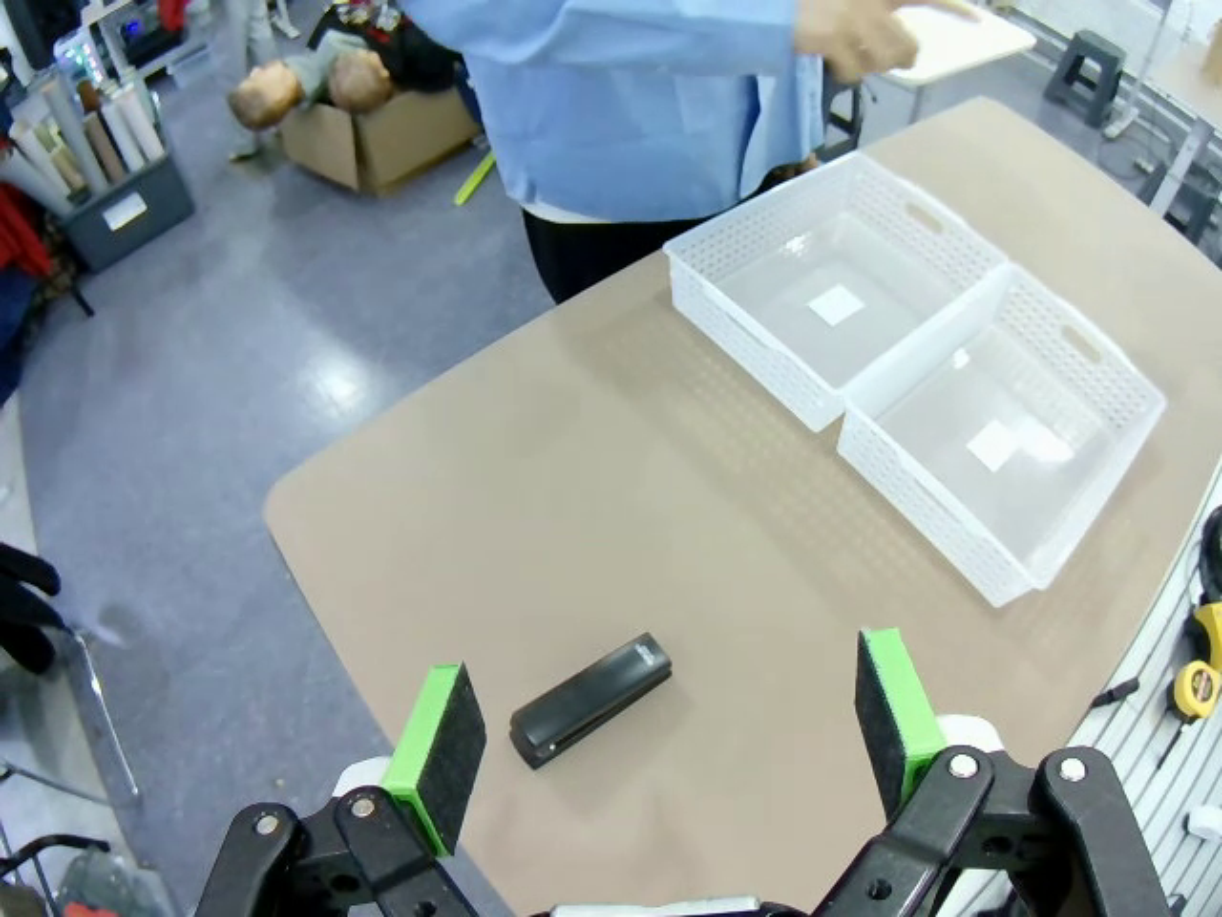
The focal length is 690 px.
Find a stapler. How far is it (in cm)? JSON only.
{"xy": [592, 700], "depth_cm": 43.3}
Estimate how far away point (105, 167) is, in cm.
186.4
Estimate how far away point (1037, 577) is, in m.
0.450
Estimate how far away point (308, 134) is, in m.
2.069
